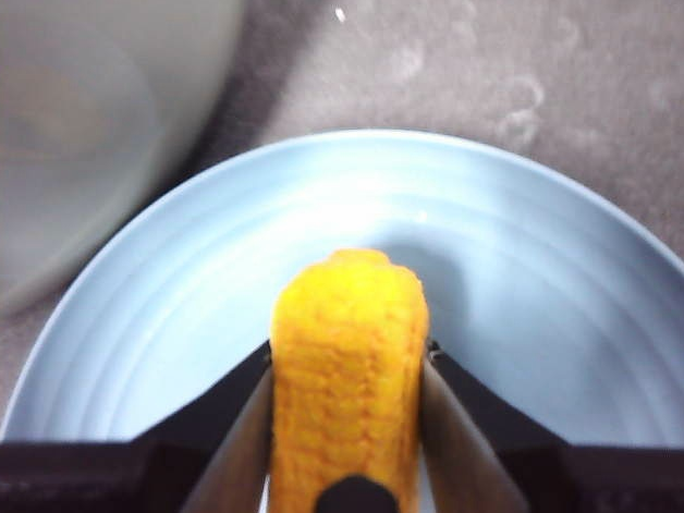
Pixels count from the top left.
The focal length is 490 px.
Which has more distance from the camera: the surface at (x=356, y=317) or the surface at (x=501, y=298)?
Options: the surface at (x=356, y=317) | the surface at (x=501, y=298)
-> the surface at (x=501, y=298)
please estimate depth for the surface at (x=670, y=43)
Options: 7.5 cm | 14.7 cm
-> 14.7 cm
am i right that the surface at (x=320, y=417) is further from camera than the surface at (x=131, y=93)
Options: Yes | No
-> No
